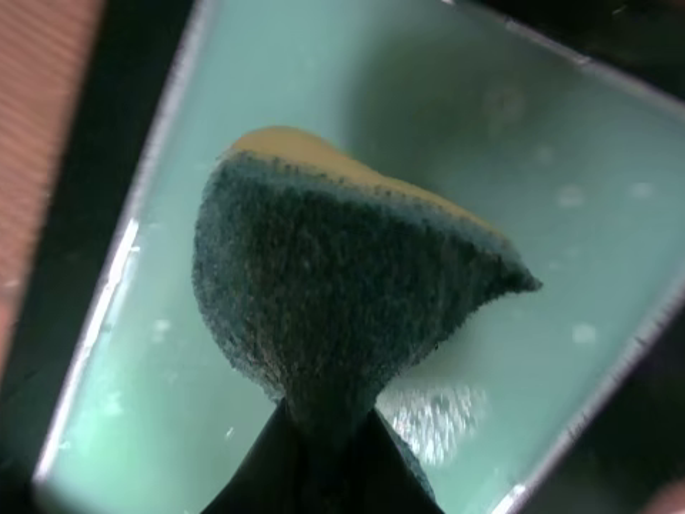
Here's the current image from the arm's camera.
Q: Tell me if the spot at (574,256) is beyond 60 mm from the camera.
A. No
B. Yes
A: B
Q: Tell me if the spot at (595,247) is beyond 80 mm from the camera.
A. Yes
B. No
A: A
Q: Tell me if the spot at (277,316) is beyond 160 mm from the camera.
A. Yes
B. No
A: B
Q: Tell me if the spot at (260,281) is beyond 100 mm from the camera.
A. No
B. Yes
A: A
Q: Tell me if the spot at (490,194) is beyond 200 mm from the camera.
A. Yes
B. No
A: B
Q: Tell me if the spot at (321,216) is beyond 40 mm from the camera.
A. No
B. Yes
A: B
